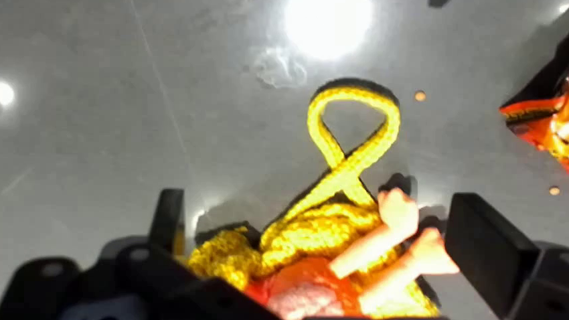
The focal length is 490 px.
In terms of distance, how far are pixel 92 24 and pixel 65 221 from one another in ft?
0.61

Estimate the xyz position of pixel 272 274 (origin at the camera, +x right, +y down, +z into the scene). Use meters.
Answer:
(-0.010, 0.086, 0.368)

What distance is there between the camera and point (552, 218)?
361 mm

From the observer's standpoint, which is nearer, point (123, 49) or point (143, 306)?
point (143, 306)

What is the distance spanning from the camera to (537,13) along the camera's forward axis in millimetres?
299

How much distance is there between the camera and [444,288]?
401mm

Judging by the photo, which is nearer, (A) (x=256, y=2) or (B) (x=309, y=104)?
(A) (x=256, y=2)

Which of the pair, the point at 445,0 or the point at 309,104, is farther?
the point at 309,104

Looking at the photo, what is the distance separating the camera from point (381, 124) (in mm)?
343

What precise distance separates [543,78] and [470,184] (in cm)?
8.2

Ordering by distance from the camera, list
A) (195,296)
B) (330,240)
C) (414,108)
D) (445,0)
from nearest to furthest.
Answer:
(195,296)
(445,0)
(414,108)
(330,240)

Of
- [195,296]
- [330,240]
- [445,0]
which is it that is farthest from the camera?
[330,240]

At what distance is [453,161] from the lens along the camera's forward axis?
0.35 meters

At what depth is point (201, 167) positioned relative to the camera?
378 millimetres

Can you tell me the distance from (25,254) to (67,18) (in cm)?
24.6

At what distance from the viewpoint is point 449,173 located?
354 mm

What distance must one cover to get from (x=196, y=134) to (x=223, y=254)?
96 millimetres

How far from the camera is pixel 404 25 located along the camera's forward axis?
0.31 metres

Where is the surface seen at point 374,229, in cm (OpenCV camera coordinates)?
(6.3, 4.9, 35.9)

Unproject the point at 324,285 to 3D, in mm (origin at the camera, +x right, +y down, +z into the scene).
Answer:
(27, 85, 338)

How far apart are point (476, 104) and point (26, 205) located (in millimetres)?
373

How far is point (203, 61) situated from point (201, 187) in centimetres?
10.4

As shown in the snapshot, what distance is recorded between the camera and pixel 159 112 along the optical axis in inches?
14.17
